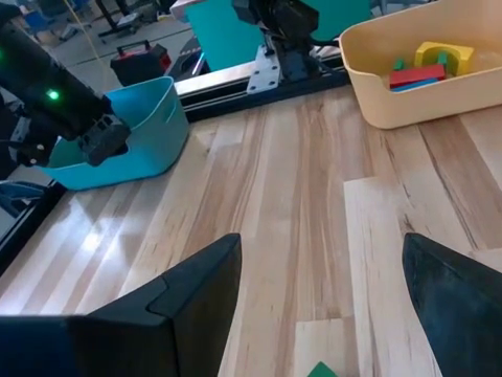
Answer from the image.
Determine whether the gripper is lined up with the red block to a tolerance of 50 mm. Answer yes or no.
No.
Up-down offset from the TCP line to the yellow bin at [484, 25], per the wrist camera (mm)?
Up: 106 mm.
How far forward until the jaws are level with the yellow bin (mm)?
357 mm.
Would the gripper still be short of the red block after advancing 220 mm in the direction it points? Answer yes or no.
Yes.
For alignment with the yellow bin, what lateral step should the arm take (mm)?
Right: 219 mm.
